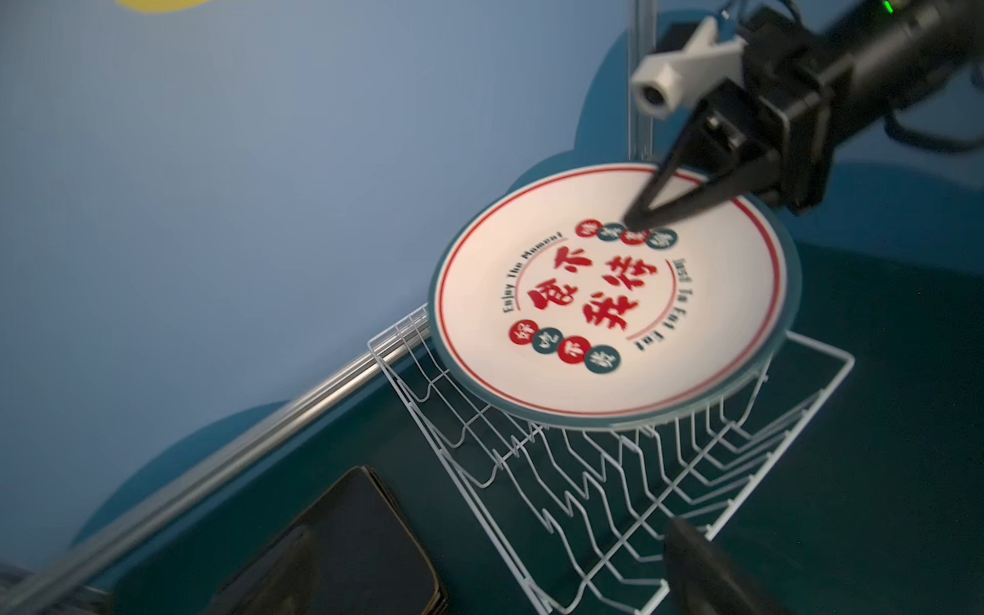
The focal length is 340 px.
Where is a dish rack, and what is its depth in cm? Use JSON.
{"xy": [572, 496], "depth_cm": 36.9}
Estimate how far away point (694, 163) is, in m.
0.215
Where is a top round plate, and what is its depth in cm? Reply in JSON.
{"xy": [596, 325], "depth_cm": 18.2}
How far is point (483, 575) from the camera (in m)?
0.351
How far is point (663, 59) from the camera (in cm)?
23.2
